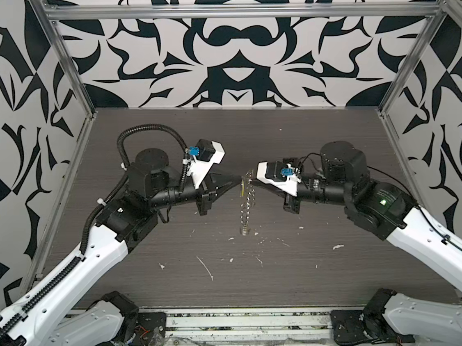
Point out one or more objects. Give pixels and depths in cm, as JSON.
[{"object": "metal disc with key rings", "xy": [247, 200], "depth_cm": 65.0}]
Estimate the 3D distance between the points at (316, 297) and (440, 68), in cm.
77.6
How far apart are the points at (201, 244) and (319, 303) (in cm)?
34.5
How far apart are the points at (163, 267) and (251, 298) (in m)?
0.248
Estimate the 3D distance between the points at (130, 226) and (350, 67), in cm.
96.3
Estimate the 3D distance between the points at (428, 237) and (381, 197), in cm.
8.1
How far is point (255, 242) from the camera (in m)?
0.898
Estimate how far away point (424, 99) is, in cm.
104.5
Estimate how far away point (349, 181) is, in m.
0.517
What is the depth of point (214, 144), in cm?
57.8
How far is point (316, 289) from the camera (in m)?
0.818
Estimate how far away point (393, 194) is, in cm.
50.6
